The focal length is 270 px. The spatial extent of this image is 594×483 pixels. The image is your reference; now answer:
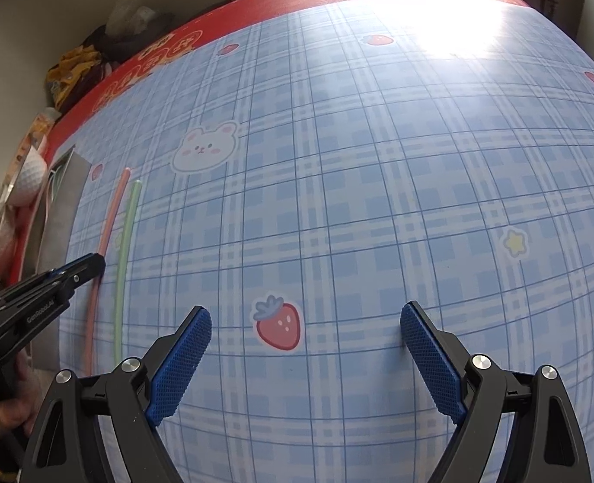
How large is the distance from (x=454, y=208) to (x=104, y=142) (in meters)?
0.408

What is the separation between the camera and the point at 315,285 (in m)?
0.135

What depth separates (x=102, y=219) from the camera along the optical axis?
221 mm

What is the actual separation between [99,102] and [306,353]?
597 millimetres

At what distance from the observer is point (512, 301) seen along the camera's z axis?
9.9 centimetres

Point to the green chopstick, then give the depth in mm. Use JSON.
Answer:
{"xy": [126, 256], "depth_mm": 188}

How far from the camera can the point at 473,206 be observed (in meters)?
0.121

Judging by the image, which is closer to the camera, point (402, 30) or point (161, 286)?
point (161, 286)

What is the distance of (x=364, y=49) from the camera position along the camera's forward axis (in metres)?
0.188

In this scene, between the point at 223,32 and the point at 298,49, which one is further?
the point at 223,32

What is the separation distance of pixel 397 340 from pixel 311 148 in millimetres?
125

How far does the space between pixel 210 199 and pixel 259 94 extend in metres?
0.104

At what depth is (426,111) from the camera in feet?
0.488

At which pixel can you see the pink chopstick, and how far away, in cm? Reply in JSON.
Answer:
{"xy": [111, 221], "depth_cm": 20.9}

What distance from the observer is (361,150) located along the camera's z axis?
0.153 meters

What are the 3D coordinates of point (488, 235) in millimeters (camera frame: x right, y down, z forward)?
(100, -3, 114)

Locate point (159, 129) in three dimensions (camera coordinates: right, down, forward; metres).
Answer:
(-0.145, -0.117, 0.237)

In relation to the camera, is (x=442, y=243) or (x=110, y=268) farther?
(x=110, y=268)

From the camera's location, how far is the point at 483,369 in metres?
0.060
